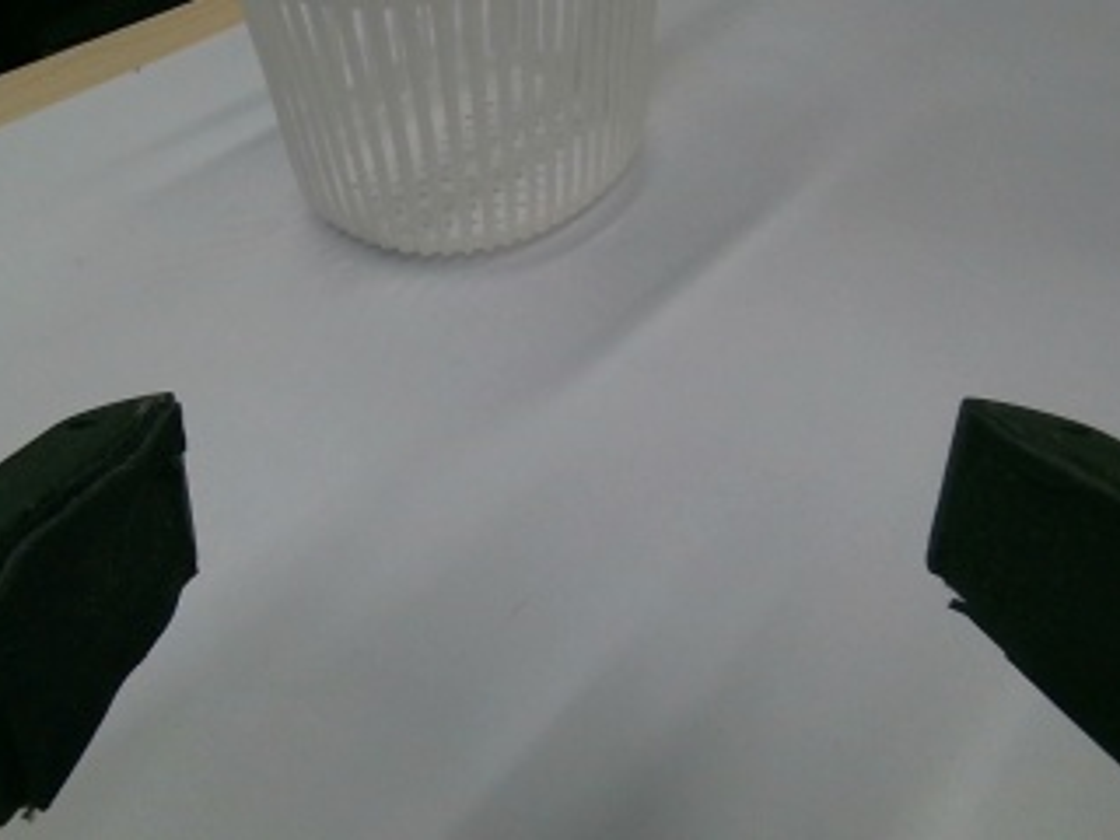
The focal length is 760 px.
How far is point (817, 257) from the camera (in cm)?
23.4
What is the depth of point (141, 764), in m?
0.145
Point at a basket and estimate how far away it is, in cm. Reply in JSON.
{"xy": [453, 120], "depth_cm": 19.6}
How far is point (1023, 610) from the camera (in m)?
0.078
